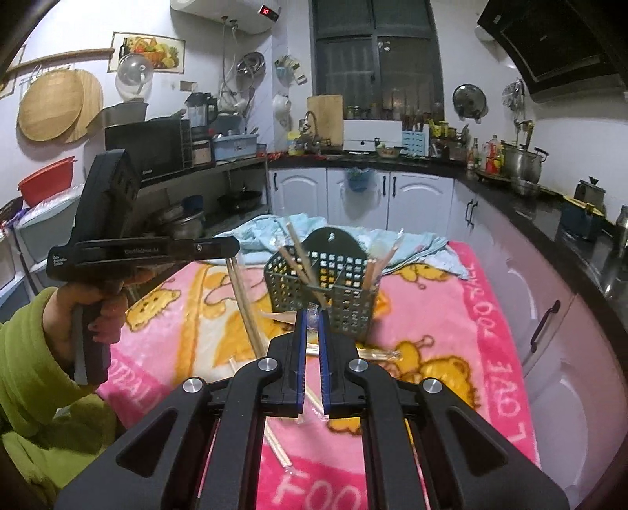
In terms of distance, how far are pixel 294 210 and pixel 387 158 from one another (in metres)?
0.771

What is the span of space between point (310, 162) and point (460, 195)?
37.89 inches

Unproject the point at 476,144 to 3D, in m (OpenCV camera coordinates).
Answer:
(1.260, -0.871, 1.374)

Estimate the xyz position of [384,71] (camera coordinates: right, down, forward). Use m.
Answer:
(0.637, -1.619, 1.563)

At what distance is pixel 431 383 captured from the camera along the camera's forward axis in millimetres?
62

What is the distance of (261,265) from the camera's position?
61.2 centimetres

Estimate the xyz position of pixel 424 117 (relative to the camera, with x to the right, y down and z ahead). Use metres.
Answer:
(0.910, -1.133, 1.548)

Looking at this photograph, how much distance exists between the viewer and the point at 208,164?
1.118 m

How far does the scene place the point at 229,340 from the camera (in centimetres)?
38.0

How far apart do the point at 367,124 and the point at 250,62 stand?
110.2 cm

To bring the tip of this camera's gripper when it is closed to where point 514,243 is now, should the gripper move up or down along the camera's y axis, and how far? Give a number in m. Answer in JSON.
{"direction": "up", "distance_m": 0.077}

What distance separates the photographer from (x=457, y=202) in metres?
1.163

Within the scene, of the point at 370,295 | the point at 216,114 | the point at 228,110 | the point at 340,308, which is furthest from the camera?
the point at 228,110

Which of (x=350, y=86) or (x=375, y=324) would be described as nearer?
(x=375, y=324)

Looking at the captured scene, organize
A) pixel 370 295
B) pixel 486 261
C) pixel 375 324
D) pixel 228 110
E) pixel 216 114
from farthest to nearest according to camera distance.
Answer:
pixel 228 110, pixel 216 114, pixel 486 261, pixel 375 324, pixel 370 295

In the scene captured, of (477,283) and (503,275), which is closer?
(477,283)

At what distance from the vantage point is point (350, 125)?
1.799m

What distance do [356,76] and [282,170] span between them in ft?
3.955

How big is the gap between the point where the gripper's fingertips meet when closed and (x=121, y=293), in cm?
17.8

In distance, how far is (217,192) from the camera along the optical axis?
1671 millimetres

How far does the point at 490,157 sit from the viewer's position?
1158mm

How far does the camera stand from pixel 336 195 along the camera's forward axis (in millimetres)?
1548

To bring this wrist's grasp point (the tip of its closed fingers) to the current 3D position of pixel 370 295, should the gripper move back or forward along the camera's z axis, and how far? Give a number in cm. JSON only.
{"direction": "forward", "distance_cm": 18.8}

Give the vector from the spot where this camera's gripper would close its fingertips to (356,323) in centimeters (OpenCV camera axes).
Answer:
(6.7, 6.3, 22.6)

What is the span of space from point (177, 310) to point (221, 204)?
1275 mm

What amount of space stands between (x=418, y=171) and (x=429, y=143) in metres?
0.571
